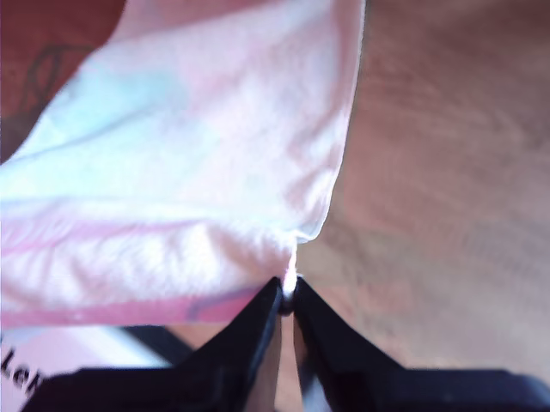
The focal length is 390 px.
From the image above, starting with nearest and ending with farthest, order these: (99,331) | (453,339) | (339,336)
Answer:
(339,336)
(453,339)
(99,331)

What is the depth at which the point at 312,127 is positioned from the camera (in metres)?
0.33

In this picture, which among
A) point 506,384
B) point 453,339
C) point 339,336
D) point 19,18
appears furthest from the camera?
point 19,18

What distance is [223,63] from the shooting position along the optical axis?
0.34 meters

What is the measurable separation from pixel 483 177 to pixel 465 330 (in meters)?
0.12

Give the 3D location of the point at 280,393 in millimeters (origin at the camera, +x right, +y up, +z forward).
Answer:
(0, -146, 306)

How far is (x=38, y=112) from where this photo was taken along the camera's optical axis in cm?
37.0

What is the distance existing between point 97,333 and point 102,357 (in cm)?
2.0

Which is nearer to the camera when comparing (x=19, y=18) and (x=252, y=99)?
(x=252, y=99)

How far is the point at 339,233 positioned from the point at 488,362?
0.468 feet

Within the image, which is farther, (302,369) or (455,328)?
(455,328)

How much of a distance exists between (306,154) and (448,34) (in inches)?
6.15

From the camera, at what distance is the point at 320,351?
84mm

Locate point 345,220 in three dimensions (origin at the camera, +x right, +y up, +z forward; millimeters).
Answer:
(53, -10, 317)

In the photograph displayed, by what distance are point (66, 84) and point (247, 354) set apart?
0.37m

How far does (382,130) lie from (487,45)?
111mm

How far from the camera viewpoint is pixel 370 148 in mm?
323

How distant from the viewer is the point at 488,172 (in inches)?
12.09

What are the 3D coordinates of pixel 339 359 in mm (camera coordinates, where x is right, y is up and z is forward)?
(12, -31, 80)

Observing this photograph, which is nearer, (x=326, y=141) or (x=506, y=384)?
(x=506, y=384)

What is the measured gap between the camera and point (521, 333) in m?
0.29

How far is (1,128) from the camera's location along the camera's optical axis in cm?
37.6

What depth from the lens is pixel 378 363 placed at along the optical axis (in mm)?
79
